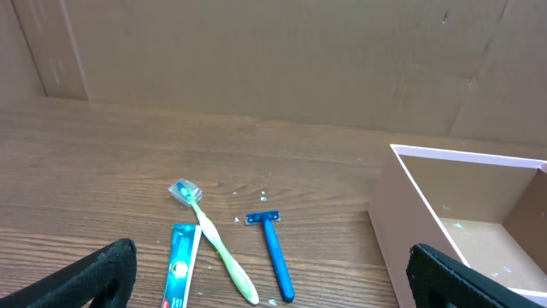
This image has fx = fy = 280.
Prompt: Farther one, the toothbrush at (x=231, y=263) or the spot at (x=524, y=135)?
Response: The spot at (x=524, y=135).

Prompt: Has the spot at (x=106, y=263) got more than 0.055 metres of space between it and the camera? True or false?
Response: True.

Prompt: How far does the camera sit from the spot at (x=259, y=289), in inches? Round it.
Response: 10 inches.

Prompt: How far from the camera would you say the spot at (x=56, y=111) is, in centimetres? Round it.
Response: 56 centimetres.

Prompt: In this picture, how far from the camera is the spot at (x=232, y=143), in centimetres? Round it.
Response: 51 centimetres.

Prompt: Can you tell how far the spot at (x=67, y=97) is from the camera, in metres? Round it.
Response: 0.62 metres.

